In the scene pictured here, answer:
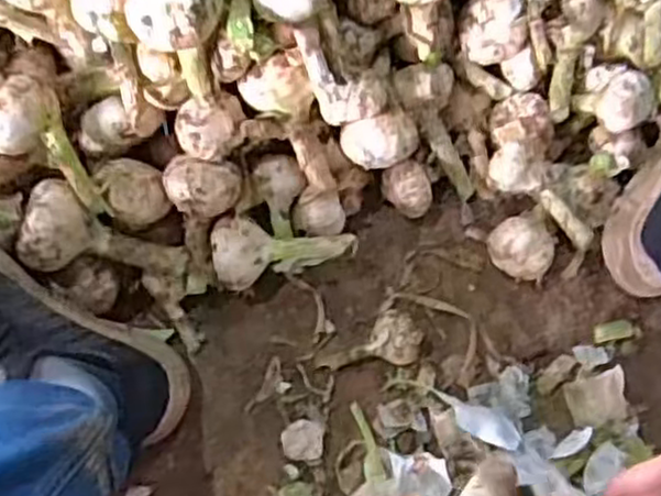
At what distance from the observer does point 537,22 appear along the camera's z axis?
65.1cm

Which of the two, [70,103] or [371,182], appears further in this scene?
[371,182]

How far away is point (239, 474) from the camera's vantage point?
62.2 centimetres

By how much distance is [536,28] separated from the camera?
2.137 feet

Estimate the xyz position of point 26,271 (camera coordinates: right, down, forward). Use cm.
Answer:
(-22.8, 1.8, 60.5)

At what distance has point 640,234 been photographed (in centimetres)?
63.4

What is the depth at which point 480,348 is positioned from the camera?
65.5cm

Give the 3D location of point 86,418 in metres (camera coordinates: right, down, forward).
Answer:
(-0.155, 0.109, 0.504)

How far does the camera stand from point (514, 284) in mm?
682

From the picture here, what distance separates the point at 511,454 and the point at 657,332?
176mm

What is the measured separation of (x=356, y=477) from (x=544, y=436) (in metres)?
0.156

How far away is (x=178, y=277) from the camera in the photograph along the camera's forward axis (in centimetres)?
64.3

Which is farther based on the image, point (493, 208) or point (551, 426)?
point (493, 208)

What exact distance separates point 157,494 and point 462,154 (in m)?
0.382

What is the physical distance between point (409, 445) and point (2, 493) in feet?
1.028

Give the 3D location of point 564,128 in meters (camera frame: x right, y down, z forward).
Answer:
(0.208, -0.106, 0.712)

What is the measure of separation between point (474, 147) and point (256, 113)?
19.9cm

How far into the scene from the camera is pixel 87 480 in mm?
479

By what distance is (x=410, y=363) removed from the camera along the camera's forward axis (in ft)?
2.127
